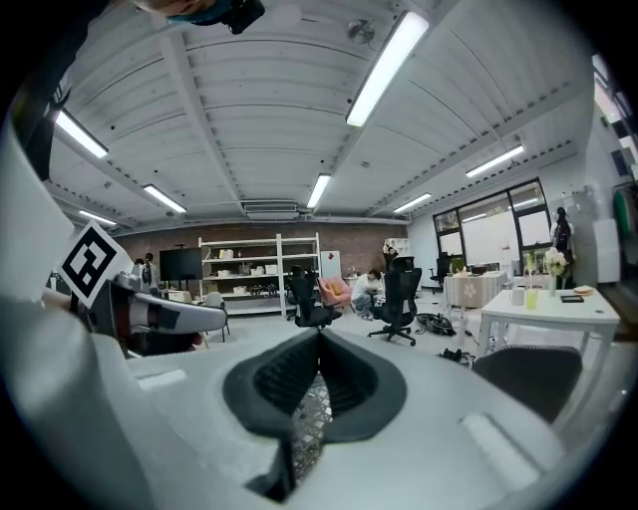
What distance separates point (240, 192) from the camera? Report lengths in feet. No need to be exact. Return JSON.
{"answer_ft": 10}
Of point (405, 165) and point (240, 198), which has the smaller depth? Return JSON.
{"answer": "point (405, 165)"}
Need depth of point (191, 285) from the camera. Report lengths in feet. No need to be exact. Return JSON.
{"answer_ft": 11}
Work out how far point (230, 252) is from the camera's viewpoint. Report lengths in feet. No need to be exact. Return JSON.
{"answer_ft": 11}
How distant is point (297, 242) from point (264, 255)? Report lengths in feet. No need to be exact. Return JSON.
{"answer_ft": 3}
